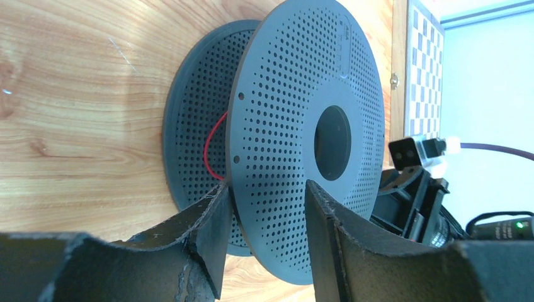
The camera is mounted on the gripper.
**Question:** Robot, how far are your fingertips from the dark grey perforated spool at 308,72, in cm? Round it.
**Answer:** 8cm

